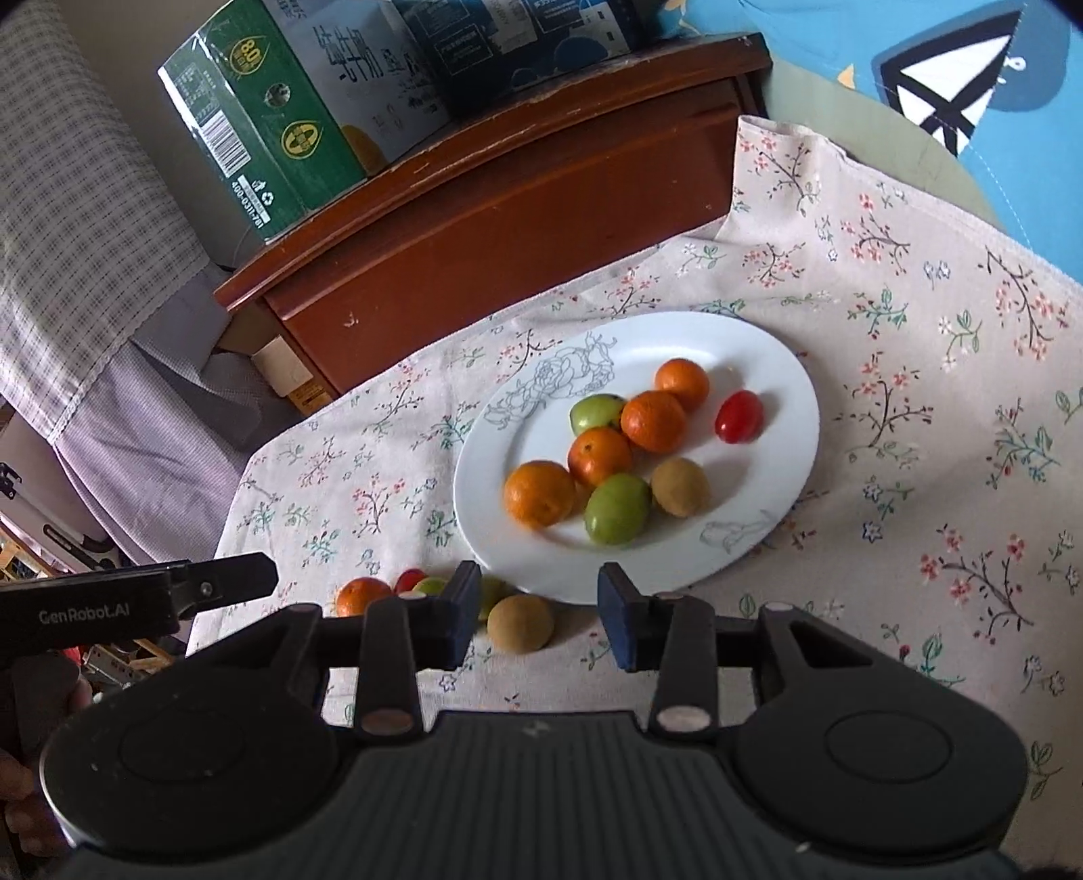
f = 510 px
For it to be horizontally centred in the picture, the white plate at (757, 480) would have to travel to the left.
To reach the horizontal middle of the picture, the red cherry tomato at (738, 420) must slide left.
